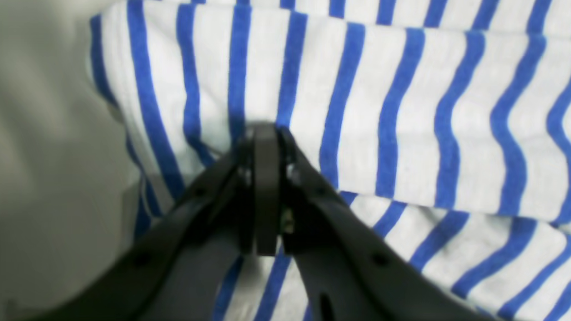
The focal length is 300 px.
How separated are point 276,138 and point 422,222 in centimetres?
8.1

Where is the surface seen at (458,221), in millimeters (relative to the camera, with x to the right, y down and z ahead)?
(81, 29, 148)

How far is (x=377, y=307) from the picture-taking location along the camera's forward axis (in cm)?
5.6

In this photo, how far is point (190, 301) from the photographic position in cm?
7.3

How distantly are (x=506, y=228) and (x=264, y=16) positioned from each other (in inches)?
5.82

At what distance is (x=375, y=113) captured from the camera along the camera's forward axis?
13.7 centimetres

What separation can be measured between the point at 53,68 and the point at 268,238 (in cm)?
11.5

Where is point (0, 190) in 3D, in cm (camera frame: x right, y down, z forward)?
(-12.4, 1.3, 12.2)

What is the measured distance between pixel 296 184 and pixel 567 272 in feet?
0.508

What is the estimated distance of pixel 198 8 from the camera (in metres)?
0.121

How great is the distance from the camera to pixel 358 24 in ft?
0.437

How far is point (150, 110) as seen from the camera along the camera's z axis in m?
0.120

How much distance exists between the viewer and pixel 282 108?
4.95 inches

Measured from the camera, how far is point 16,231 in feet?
0.408

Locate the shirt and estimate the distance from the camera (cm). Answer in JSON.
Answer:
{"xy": [402, 116], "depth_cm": 14.1}
